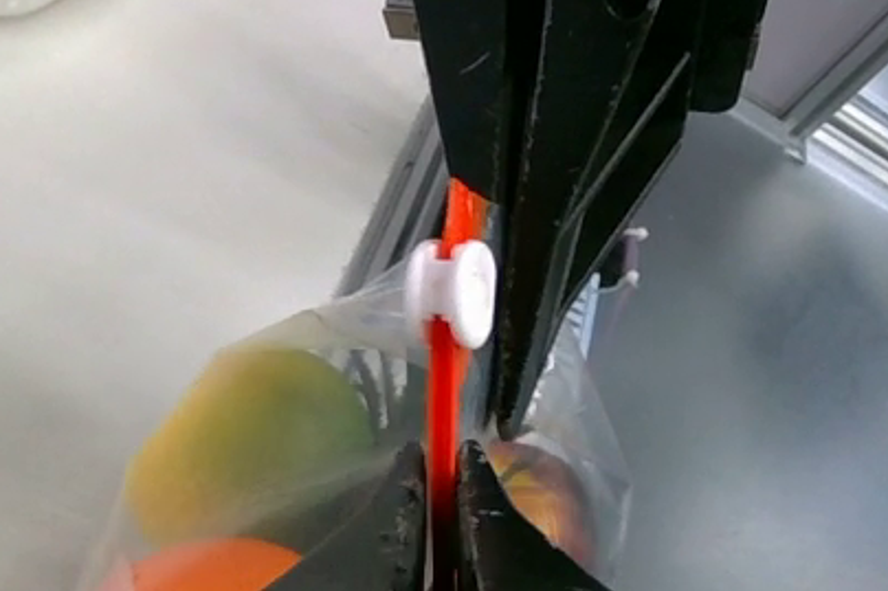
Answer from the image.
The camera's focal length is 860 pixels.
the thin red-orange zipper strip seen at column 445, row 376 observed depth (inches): 5.4
